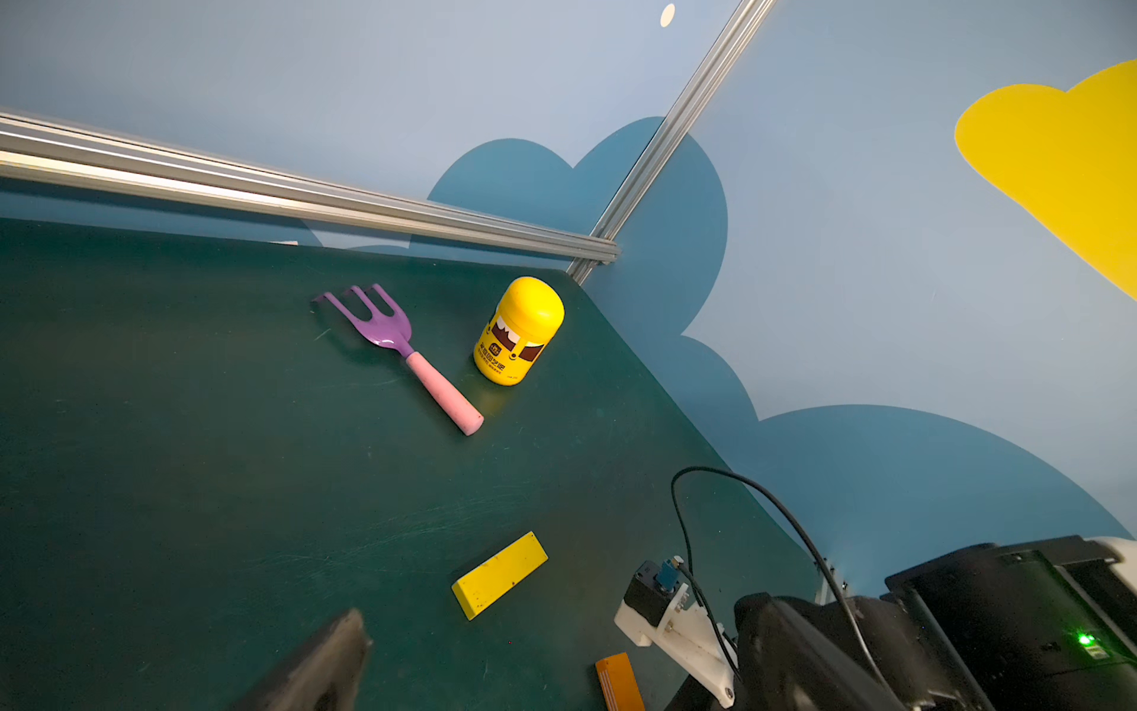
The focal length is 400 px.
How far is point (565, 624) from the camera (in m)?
0.343
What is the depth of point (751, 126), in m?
0.625
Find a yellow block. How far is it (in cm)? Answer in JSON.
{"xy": [499, 573], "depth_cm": 32.4}
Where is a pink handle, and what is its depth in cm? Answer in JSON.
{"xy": [468, 418], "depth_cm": 39.7}
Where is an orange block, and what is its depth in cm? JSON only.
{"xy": [613, 670], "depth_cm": 32.7}
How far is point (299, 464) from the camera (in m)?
0.303
